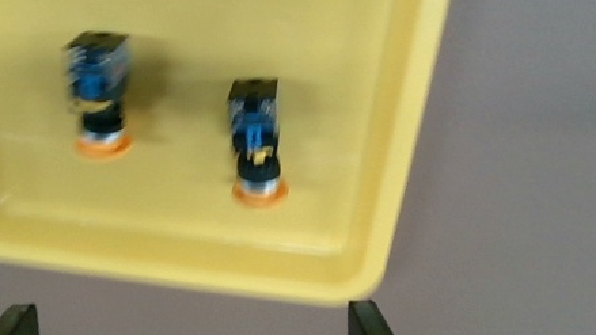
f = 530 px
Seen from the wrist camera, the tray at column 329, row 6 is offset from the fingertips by 0.07 m right.
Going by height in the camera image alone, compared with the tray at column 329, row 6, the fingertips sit lower.
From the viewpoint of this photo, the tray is 0.31 m away.
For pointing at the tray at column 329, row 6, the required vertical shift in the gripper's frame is up.
